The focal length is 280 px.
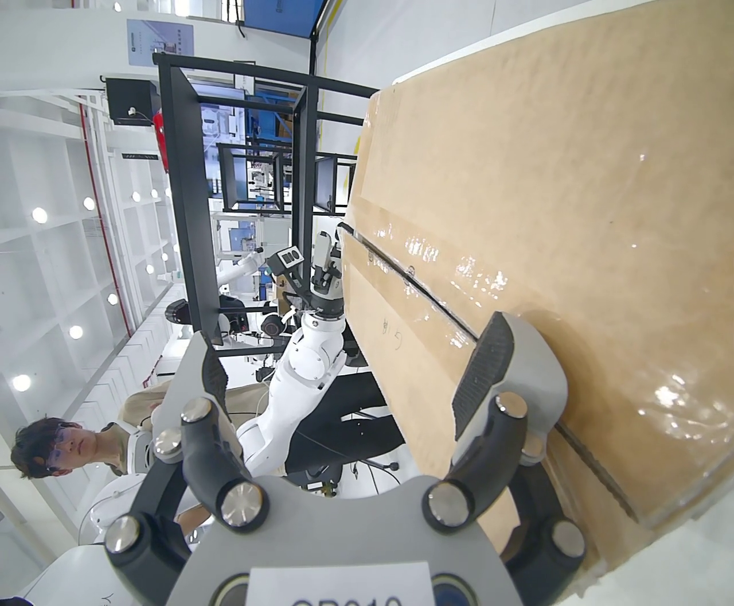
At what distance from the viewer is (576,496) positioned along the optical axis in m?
0.092

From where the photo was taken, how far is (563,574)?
0.191 feet

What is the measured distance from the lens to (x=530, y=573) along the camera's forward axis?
0.060 metres

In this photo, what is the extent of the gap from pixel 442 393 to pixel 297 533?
13.1cm

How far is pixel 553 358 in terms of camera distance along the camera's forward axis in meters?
0.079

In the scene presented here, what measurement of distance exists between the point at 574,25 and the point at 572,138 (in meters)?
0.040

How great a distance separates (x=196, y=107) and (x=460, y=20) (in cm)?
125.4

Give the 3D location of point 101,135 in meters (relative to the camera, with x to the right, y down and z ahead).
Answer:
(-3.655, -2.427, 3.749)

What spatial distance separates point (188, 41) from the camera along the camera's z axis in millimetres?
3007

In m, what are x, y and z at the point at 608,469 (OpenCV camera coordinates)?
(0.081, 0.053, 0.083)

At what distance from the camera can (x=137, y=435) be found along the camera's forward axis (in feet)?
2.921

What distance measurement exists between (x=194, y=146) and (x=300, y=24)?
12.196 ft

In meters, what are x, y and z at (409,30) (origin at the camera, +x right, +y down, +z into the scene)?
(0.327, -1.640, 1.549)

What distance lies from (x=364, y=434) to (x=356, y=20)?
3184mm

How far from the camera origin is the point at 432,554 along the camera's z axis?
0.160 feet

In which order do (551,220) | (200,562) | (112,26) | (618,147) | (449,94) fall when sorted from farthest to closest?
(112,26) > (449,94) > (551,220) > (618,147) > (200,562)

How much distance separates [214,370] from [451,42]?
179.0 cm

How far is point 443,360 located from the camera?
166mm

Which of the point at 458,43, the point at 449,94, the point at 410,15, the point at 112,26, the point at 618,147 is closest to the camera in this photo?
the point at 618,147

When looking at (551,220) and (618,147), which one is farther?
(551,220)

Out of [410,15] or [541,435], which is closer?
[541,435]

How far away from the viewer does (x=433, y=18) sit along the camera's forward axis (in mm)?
1338
